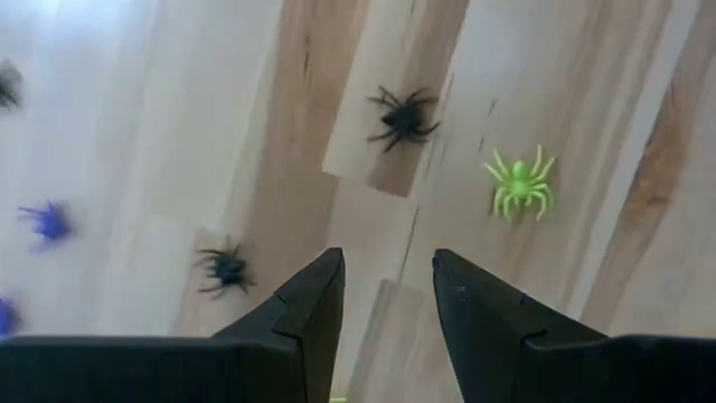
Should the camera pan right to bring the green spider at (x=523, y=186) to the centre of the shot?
yes

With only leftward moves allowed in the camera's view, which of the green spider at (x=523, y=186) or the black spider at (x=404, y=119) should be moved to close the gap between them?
the green spider

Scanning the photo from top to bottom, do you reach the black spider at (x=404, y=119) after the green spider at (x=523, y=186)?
no

